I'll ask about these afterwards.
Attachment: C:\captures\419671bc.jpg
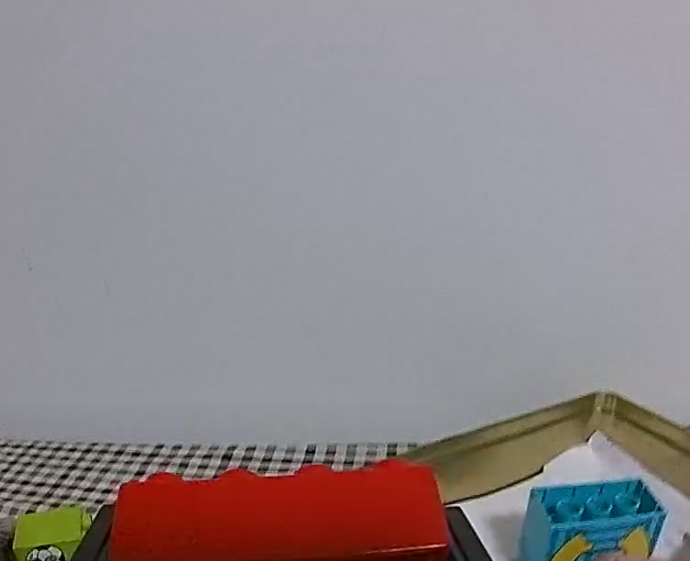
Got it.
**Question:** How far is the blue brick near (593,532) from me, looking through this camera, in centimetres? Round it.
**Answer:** 21 centimeters.

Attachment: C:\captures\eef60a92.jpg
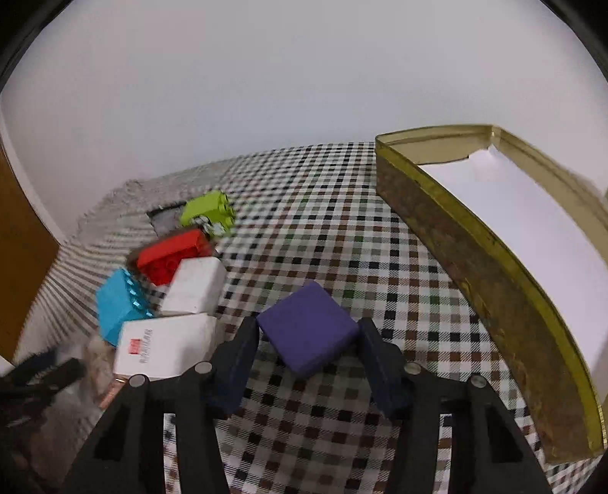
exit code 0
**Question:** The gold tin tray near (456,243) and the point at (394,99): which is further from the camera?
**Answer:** The point at (394,99).

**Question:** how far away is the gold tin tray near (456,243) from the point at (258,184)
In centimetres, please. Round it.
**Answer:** 21 centimeters.

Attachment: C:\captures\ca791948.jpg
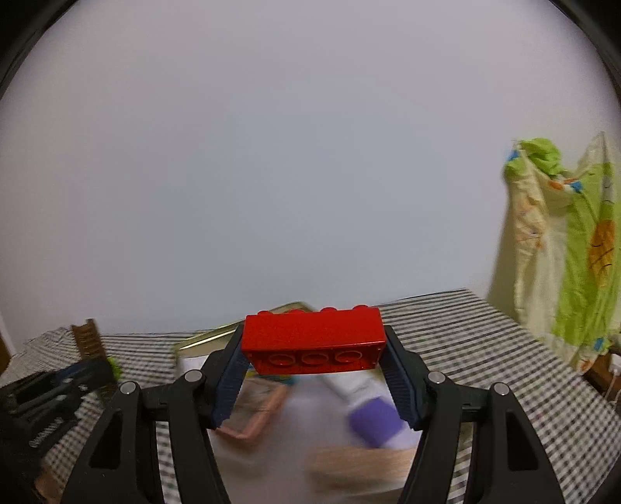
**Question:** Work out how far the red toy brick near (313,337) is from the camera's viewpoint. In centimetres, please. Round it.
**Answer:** 10 centimeters.

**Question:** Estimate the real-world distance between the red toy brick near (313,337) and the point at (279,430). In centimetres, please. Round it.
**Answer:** 15 centimeters.

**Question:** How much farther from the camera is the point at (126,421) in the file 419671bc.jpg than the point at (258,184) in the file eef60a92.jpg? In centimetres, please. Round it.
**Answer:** 14 centimeters.

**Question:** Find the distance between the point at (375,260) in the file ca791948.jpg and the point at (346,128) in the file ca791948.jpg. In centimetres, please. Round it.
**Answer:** 21 centimeters.

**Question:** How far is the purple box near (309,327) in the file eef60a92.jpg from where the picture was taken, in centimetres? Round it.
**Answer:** 10 centimeters.

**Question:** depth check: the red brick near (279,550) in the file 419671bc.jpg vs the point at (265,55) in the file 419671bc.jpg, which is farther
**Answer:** The point at (265,55) in the file 419671bc.jpg.

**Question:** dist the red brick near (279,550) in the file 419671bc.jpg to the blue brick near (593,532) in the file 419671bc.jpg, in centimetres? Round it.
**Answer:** 18 centimeters.

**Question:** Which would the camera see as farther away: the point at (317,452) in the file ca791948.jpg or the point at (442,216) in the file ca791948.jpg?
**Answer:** The point at (442,216) in the file ca791948.jpg.

